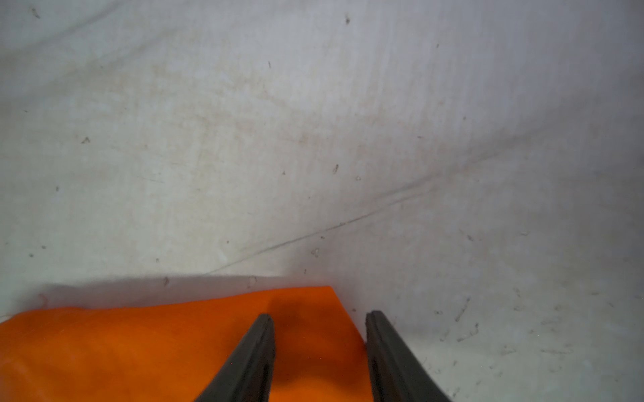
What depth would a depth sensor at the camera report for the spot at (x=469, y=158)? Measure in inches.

4.1 inches.

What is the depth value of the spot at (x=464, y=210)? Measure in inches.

4.1 inches.

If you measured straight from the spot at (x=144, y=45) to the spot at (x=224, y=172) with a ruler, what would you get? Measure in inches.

2.7 inches.

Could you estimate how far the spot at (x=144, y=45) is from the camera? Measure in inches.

4.2 inches.

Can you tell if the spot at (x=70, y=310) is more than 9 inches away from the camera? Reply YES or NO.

NO.

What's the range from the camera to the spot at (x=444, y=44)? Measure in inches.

4.1 inches.

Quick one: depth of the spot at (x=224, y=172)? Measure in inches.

4.2 inches.

